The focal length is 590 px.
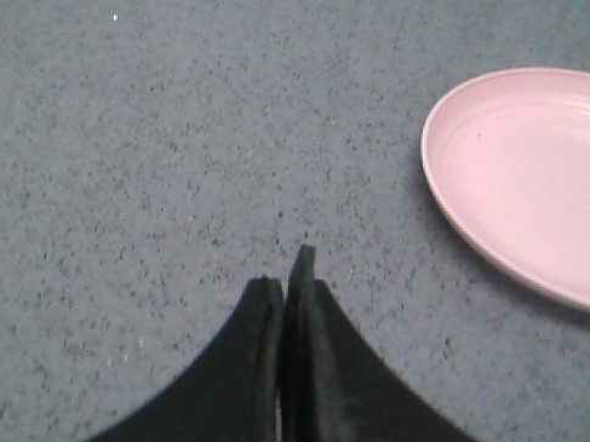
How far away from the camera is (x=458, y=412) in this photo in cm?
26.6

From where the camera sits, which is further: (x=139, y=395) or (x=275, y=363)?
(x=139, y=395)

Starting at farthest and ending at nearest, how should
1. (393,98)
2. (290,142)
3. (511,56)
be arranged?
(511,56), (393,98), (290,142)

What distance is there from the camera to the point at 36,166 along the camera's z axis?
1.140 feet

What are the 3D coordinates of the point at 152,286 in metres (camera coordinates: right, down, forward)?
(-0.071, 0.032, 0.299)

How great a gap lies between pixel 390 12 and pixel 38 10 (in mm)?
281

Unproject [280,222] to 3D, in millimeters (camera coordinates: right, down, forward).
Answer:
(-8, 1, 330)

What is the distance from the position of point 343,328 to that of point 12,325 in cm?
23.2

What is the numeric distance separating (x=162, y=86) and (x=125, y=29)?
79 mm

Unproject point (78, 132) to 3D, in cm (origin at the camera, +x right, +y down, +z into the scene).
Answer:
(-13.5, -5.5, 36.8)

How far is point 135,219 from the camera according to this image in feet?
1.067

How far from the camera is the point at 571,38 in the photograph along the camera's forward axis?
47.4 cm

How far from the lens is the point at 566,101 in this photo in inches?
15.63

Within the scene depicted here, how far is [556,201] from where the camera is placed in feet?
1.144

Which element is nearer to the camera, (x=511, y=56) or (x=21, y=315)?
(x=21, y=315)

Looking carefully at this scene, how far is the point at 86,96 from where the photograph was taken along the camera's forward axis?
392 millimetres

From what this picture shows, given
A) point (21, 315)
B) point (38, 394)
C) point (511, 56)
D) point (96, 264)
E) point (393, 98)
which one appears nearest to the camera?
point (38, 394)

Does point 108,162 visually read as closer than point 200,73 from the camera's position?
Yes

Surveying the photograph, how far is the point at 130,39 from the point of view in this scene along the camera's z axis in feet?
1.438

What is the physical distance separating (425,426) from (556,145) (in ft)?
1.156

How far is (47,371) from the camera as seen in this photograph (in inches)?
10.53

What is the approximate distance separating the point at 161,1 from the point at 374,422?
46.7 cm

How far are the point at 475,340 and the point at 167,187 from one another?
0.607 ft
